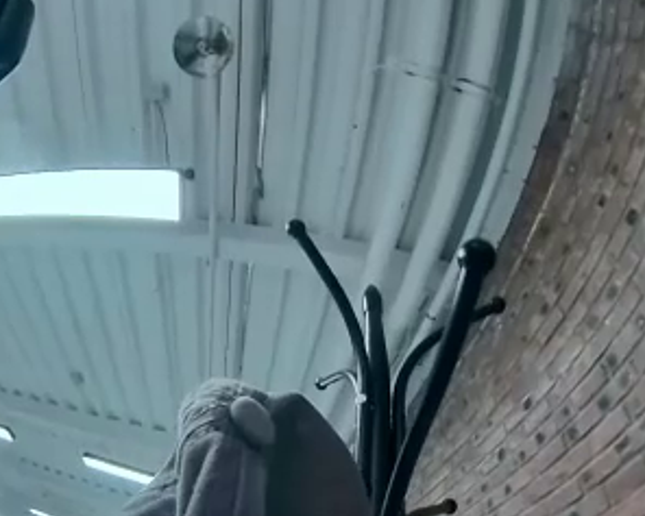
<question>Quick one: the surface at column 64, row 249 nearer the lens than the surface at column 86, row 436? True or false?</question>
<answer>true</answer>
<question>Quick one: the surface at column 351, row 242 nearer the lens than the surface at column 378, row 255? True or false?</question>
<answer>false</answer>
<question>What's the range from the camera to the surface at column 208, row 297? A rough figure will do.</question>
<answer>about 1.9 m</answer>
